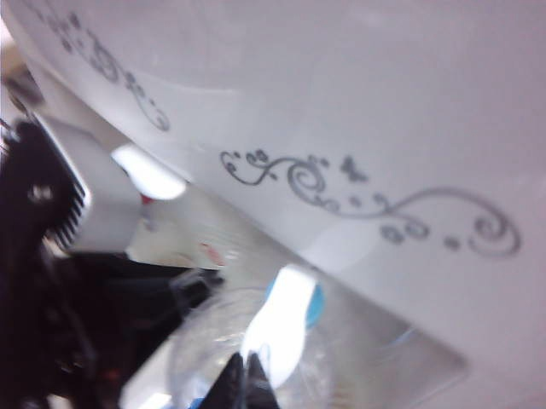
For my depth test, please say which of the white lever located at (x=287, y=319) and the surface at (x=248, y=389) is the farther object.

white lever located at (x=287, y=319)

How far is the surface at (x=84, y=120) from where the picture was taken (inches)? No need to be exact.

9

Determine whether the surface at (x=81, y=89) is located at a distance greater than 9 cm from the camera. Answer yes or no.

Yes

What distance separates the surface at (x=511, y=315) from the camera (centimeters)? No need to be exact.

9

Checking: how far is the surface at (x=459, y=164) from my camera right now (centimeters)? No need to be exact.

7

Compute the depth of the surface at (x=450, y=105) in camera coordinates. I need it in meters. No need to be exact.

0.07

